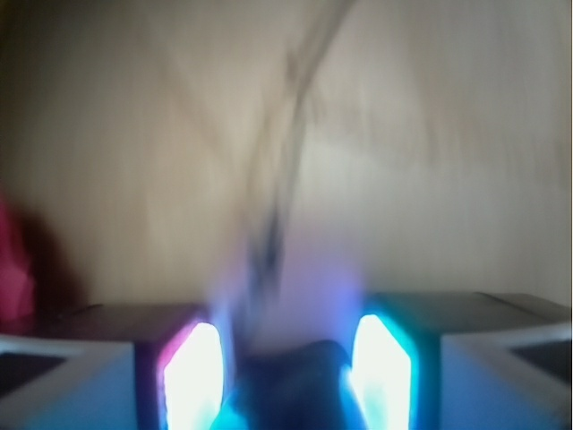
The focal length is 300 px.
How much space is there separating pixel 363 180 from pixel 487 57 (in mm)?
44

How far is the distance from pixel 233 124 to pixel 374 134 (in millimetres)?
35

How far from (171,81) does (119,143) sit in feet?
0.07

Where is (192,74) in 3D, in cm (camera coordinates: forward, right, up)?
(7.4, -2.0, 3.7)

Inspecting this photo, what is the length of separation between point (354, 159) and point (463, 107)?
0.096 feet

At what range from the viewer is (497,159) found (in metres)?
0.07

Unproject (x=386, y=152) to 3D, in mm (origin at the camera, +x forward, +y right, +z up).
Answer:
(70, 27, 16)

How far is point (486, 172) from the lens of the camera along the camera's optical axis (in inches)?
2.69

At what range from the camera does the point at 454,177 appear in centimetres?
6.9

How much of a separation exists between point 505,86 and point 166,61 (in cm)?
8.6

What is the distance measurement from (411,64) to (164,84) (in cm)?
6.2

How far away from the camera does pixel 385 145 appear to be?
0.07 metres

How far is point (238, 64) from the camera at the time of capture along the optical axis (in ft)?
0.24

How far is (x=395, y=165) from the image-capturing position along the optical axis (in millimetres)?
70

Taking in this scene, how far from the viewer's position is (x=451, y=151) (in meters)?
0.07

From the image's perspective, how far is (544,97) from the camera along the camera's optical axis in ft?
0.22

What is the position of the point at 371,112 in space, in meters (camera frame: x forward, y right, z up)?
(0.070, 0.024, 0.026)

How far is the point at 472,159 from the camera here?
6.9cm
